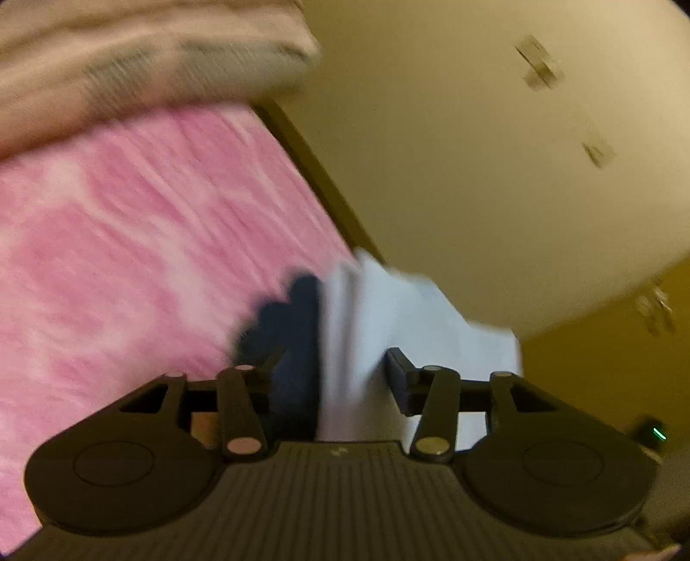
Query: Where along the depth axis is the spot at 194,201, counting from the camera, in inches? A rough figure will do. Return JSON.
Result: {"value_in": 11}
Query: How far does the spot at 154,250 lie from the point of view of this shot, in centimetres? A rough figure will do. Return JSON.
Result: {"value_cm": 23}
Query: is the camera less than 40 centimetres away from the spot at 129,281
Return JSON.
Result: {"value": true}
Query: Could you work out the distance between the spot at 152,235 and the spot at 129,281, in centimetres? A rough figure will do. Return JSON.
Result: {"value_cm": 4}
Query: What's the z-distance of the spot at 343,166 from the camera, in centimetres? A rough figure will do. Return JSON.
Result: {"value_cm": 131}
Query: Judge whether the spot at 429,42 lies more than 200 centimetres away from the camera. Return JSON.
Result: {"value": false}
